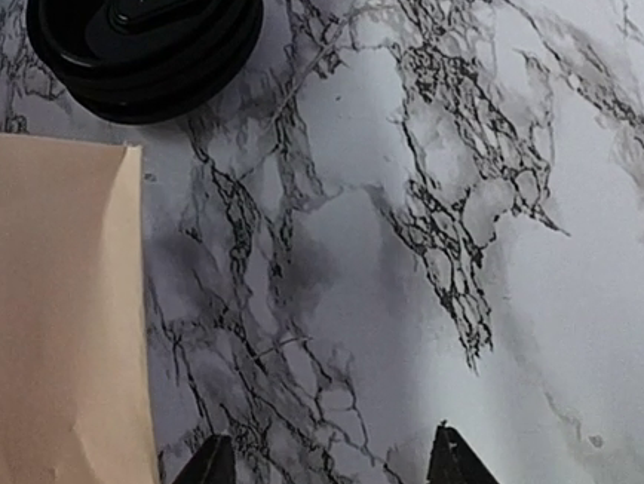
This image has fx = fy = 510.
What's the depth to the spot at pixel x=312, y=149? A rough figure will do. 190 millimeters
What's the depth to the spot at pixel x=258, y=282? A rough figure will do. 187 millimeters
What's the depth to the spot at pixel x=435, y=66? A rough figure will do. 187 millimeters
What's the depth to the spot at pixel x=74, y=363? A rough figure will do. 109 millimeters
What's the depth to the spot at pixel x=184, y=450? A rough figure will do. 182 millimeters
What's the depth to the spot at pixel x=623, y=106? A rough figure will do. 172 millimeters
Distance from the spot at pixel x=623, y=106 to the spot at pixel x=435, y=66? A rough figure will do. 78 millimeters
